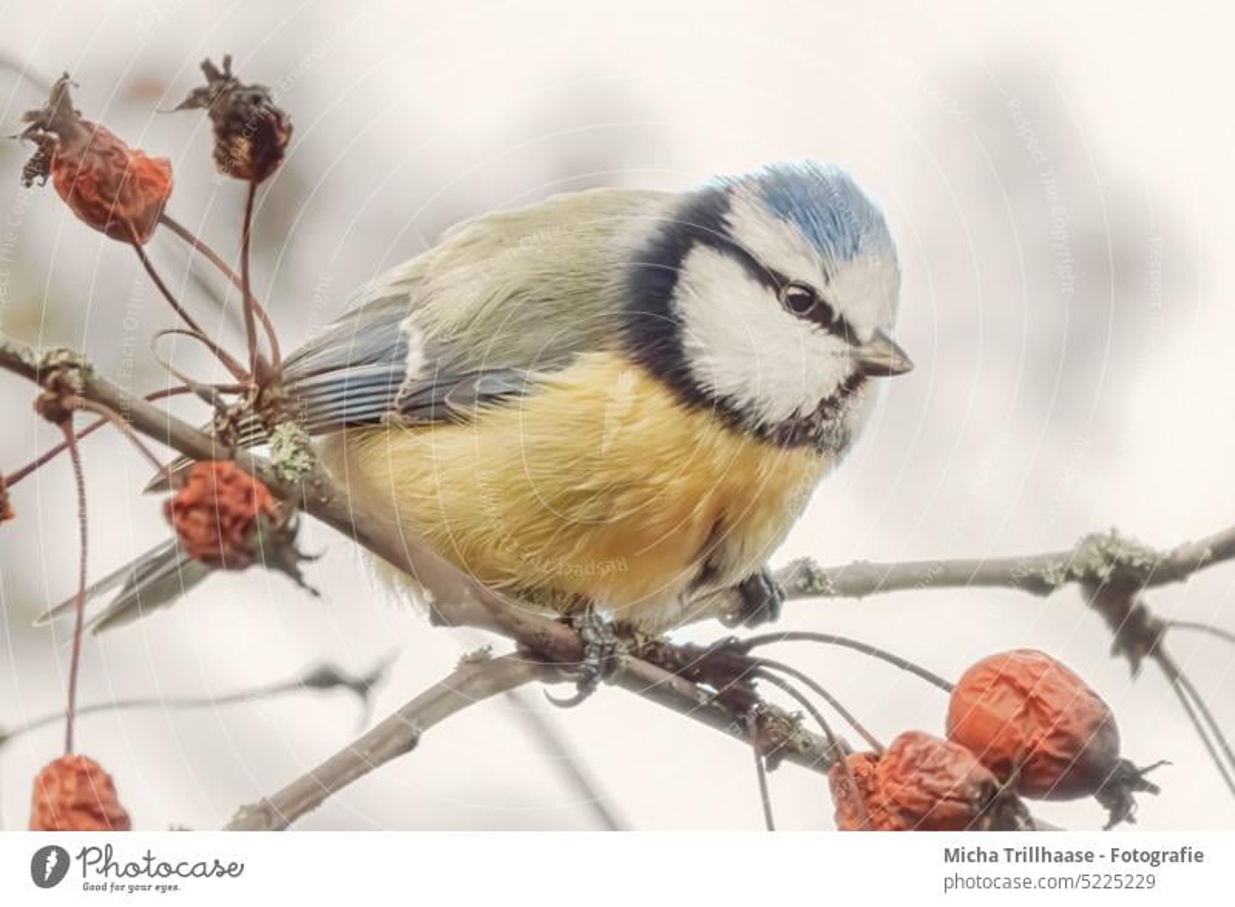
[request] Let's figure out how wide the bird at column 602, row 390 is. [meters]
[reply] For the bird at column 602, row 390, the width is 0.047m.
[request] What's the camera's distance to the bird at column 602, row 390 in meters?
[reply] From the viewpoint of this photo, the bird at column 602, row 390 is 0.231m away.
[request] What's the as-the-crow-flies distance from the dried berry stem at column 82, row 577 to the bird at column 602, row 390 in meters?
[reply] The distance of the dried berry stem at column 82, row 577 from the bird at column 602, row 390 is about 0.058m.
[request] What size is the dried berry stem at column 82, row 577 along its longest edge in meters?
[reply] The overall length of the dried berry stem at column 82, row 577 works out to 0.033m.
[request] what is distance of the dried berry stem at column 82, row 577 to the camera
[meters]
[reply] The distance between the lens and the dried berry stem at column 82, row 577 is 0.226m.
